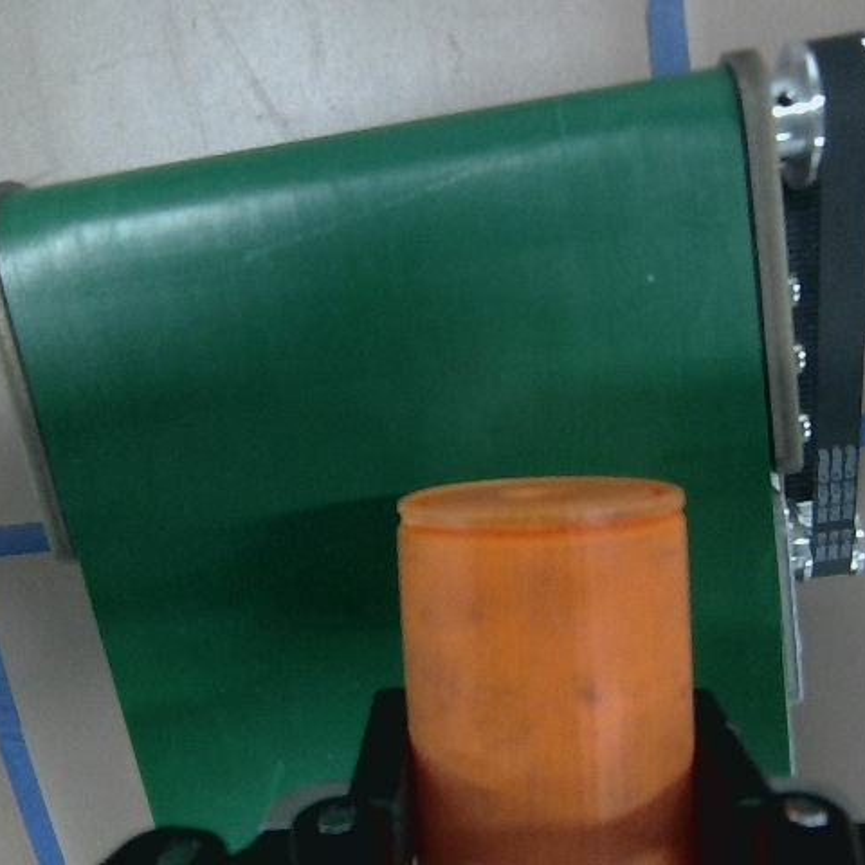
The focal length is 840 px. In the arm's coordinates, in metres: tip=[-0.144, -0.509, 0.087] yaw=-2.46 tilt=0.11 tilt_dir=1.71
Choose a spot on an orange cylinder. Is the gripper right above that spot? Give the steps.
Orange cylinder: at (546, 584)
Spot straight below the gripper: (540, 672)
Gap right in the picture ≈ 0.000 m
Gap up in the picture ≈ 0.043 m
Picture right, in the arm's axes = (cos(yaw), sin(yaw)) = (cos(-2.46), sin(-2.46)) = (-0.777, -0.630)
Picture up, in the arm's axes = (-sin(yaw), cos(yaw)) = (0.630, -0.777)
Move = gap right * picture right + gap up * picture up = 0.000 * (-0.777, -0.630) + 0.043 * (0.630, -0.777) = (0.027, -0.033) m
Goal = tip + move = (-0.144, -0.509) + (0.027, -0.033) = (-0.117, -0.542) m
Length of the move = sqrt(0.027^2 + (-0.033)^2) = 0.043 m
Lined up (within 0.02 m)? 0.043 >= 0.02, so no
